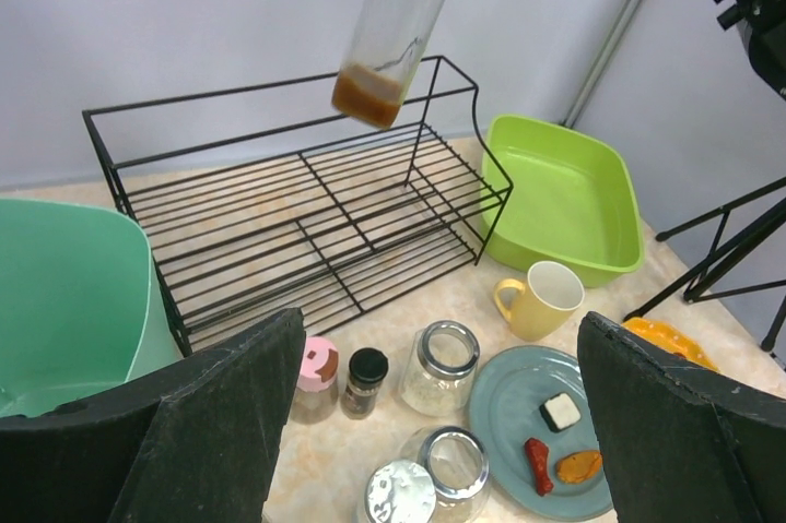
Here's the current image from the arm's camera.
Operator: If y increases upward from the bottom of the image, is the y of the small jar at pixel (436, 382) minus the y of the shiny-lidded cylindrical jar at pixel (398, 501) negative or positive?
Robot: Positive.
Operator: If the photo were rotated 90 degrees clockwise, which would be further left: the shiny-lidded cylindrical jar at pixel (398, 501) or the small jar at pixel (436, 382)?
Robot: The shiny-lidded cylindrical jar.
